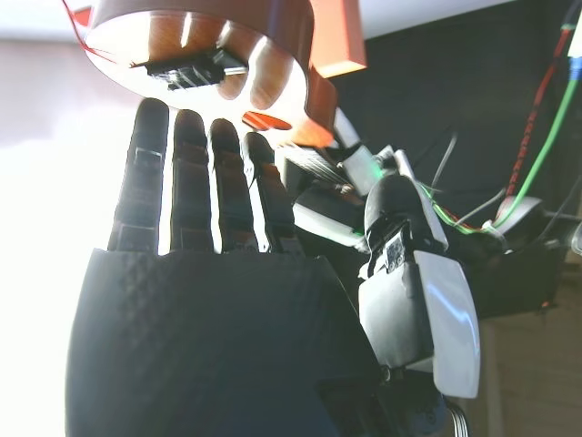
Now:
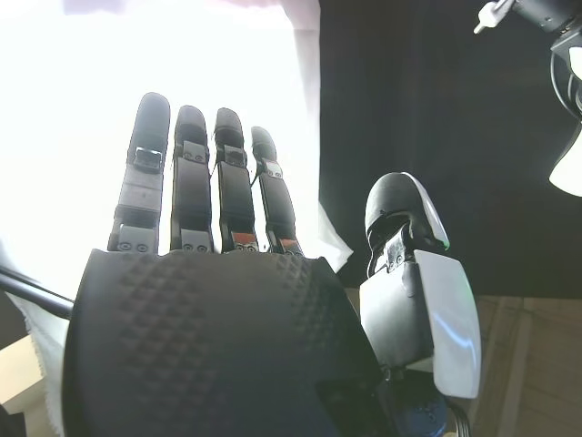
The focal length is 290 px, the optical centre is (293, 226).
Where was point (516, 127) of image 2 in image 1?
[446, 173]
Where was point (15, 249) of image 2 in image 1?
out of view
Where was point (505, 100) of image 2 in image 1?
[431, 152]
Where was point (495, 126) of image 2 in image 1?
[427, 174]
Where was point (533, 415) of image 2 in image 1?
[523, 423]
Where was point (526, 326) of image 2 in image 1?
[495, 335]
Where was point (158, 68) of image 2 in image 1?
[102, 182]
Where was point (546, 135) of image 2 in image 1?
[471, 176]
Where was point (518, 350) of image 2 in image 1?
[494, 360]
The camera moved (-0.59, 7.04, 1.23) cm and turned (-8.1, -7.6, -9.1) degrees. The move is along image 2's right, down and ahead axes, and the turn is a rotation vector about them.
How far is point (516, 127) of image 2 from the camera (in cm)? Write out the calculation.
Same point in image 1: (446, 173)
Lens distortion: too large to triangulate
Estimated depth ≈ 69.7 cm
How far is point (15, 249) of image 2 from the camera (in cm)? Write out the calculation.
Same point in image 1: out of view, so can't triangulate
Estimated depth ≈ 34.9 cm
